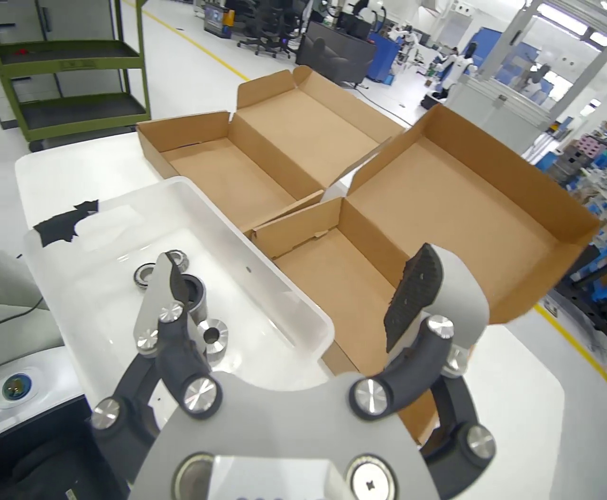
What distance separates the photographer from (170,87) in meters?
1.860

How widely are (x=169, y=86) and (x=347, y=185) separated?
2183mm

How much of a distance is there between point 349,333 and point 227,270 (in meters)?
0.214

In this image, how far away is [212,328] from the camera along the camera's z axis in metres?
0.262

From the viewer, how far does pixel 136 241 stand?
337 millimetres

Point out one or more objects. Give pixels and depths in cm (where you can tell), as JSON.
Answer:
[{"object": "bushing", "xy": [214, 336], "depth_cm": 25.7}, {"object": "dark ring", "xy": [194, 288]}]

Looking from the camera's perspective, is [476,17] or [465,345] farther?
[476,17]

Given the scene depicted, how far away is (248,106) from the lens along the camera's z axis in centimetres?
54.4

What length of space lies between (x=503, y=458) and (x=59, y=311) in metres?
0.580

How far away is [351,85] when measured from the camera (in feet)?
11.272

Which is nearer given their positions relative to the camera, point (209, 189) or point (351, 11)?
point (209, 189)

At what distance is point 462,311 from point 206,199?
30.7 cm

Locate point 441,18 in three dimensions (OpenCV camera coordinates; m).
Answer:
(3.206, -4.842, 4.424)

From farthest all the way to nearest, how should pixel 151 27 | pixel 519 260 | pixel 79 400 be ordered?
pixel 151 27 > pixel 79 400 > pixel 519 260

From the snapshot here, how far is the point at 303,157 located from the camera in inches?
18.78

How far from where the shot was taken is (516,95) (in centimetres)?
177.8

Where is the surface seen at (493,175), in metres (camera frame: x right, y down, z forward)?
(0.342, -0.111, 0.367)

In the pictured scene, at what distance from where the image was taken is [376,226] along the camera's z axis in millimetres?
404
